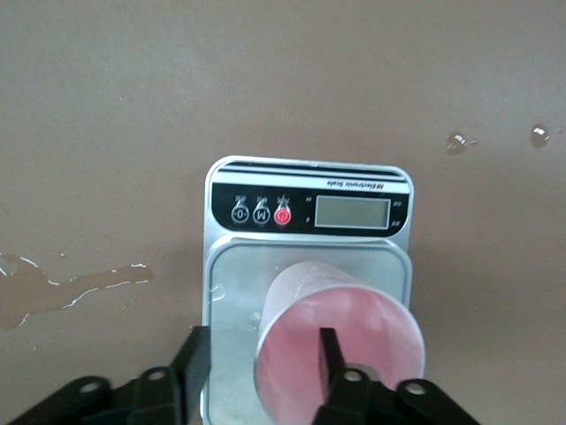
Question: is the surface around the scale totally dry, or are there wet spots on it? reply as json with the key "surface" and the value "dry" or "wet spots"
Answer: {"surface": "wet spots"}

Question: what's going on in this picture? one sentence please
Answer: a black two-fingered gripper is at a pink cup over a small digital scale, on a brownish surface with some spilled liquid.

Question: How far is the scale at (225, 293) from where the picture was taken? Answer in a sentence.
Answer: It's roughly 9.0 inches from the lens.

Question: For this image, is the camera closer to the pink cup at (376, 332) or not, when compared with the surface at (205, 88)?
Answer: Yes.

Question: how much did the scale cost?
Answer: can't tell from the photo

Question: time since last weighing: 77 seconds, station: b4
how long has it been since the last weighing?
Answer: 77 seconds

